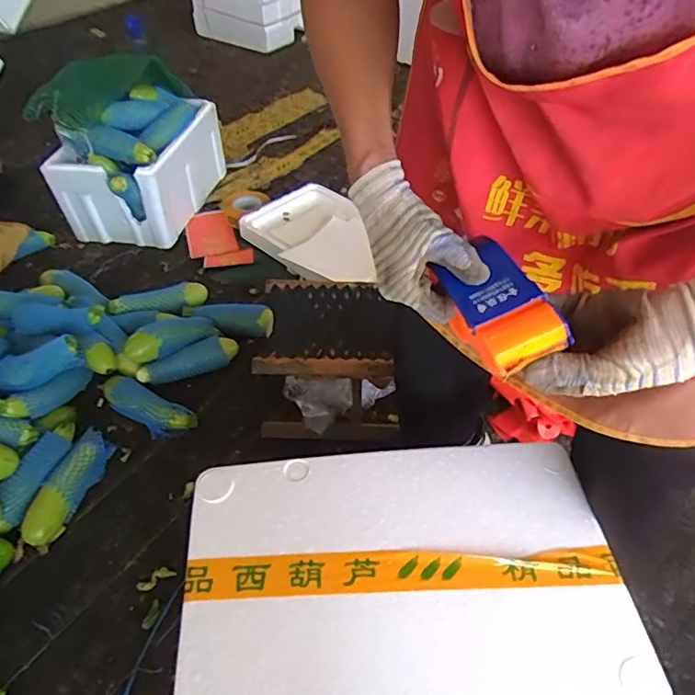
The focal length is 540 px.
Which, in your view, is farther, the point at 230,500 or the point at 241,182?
the point at 241,182

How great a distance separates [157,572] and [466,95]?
0.84 metres

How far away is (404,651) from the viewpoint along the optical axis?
0.53 meters

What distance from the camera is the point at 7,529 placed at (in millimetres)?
925

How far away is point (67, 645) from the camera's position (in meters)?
0.83

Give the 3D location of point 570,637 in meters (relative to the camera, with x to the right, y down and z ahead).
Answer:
(0.223, 0.291, 0.543)

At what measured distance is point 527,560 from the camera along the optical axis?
1.923 feet

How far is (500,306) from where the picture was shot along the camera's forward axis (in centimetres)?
41.3

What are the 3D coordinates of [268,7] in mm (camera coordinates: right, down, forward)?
(-346, -1496, 2387)

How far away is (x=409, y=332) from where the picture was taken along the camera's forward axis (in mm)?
755

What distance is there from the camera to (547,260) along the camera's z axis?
0.57 m

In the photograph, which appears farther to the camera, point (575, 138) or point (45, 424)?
point (45, 424)

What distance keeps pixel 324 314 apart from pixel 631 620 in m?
0.68

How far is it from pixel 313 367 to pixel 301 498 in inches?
13.26

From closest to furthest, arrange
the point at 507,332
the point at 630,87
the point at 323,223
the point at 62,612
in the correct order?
the point at 630,87 < the point at 507,332 < the point at 62,612 < the point at 323,223

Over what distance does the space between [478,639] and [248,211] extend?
1236 mm

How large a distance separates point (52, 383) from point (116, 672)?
1.766ft

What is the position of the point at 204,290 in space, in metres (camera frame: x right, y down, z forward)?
(-0.349, -0.138, 1.324)

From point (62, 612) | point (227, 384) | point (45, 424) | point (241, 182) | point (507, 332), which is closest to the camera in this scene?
point (507, 332)

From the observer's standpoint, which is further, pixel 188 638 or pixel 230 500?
pixel 230 500

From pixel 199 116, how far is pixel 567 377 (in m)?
1.45

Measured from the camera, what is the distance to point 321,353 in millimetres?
948

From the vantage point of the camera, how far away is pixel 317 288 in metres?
1.07
